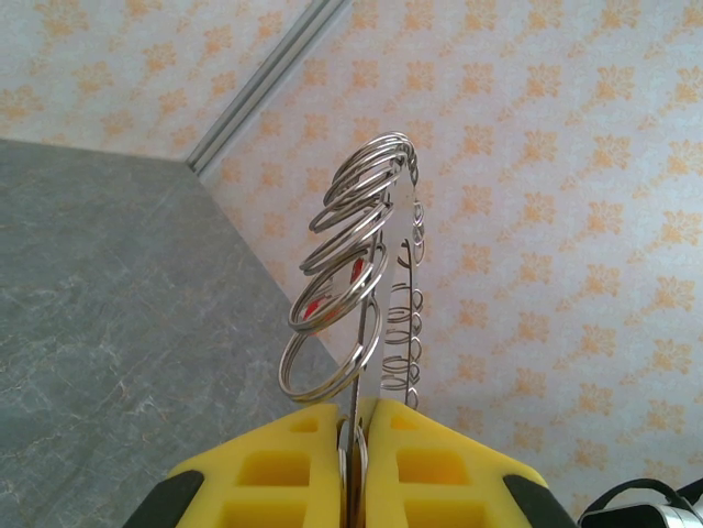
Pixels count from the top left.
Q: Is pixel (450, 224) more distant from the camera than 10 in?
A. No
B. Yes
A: B. Yes
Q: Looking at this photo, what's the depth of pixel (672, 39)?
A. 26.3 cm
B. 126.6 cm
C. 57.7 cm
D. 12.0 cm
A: C. 57.7 cm
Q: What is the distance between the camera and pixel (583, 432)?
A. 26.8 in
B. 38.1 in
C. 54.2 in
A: A. 26.8 in
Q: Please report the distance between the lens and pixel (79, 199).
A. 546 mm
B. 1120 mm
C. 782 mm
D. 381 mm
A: A. 546 mm
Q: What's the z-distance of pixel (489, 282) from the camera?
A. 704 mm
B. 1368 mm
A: A. 704 mm
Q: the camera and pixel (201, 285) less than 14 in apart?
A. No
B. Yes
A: A. No
